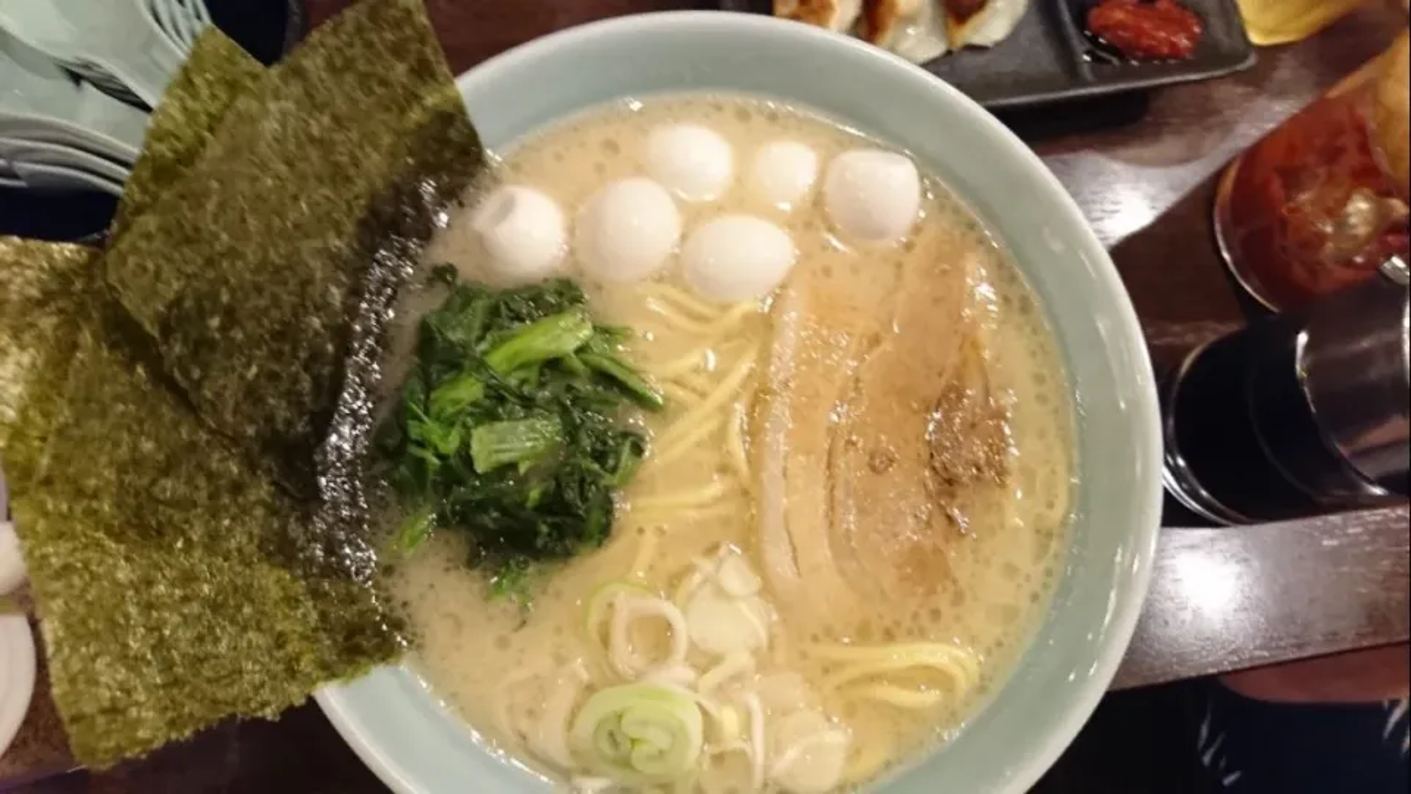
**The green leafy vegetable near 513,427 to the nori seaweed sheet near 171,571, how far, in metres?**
0.083 metres

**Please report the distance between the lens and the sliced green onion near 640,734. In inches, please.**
14.3 inches

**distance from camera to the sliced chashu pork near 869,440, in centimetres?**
39.5 centimetres

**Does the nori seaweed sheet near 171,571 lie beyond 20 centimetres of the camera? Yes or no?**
yes

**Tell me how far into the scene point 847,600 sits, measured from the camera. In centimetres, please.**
38.7 centimetres

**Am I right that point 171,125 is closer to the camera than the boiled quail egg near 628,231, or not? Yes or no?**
yes

